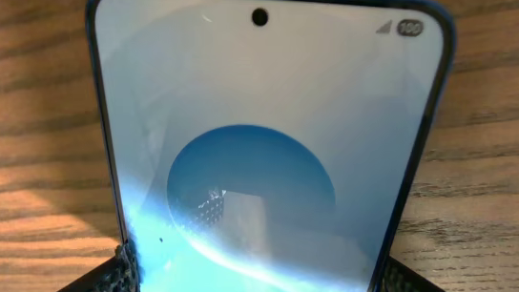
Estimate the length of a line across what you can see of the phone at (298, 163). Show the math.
Physical size ≈ 7.8 cm
Opposite edges: (110, 163), (417, 163)
Apparent size = 417 - 110 = 307 px
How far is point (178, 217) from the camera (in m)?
0.085
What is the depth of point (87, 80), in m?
0.081
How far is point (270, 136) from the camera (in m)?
0.073
